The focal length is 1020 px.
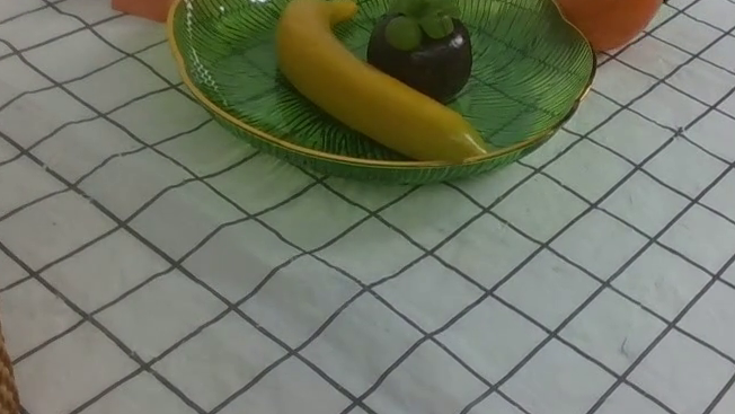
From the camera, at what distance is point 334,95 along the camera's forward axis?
0.571m

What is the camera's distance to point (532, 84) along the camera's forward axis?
2.064ft

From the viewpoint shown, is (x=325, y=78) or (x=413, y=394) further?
(x=325, y=78)

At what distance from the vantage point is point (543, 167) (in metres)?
0.601

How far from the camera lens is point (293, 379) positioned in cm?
46.5

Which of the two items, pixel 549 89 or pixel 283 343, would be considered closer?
pixel 283 343

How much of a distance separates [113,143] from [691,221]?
330 millimetres

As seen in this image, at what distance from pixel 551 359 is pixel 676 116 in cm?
24.6

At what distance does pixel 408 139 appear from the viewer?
548 millimetres

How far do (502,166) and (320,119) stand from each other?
109 millimetres

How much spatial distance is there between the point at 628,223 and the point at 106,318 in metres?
0.280

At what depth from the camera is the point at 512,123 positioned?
0.606 m

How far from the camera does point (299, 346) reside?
479mm

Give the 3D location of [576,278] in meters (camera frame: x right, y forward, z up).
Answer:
(0.110, 0.528, -0.038)

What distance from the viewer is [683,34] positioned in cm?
74.0

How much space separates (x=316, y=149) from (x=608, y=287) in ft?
0.591

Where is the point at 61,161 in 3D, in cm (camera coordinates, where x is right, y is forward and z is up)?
(-16.3, 57.4, 2.5)

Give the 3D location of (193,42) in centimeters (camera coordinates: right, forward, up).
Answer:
(-10.2, 62.0, 9.8)

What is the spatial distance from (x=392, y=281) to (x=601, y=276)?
0.111m

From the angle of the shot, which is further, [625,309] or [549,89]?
[549,89]

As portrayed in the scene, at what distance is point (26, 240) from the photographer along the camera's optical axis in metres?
0.524
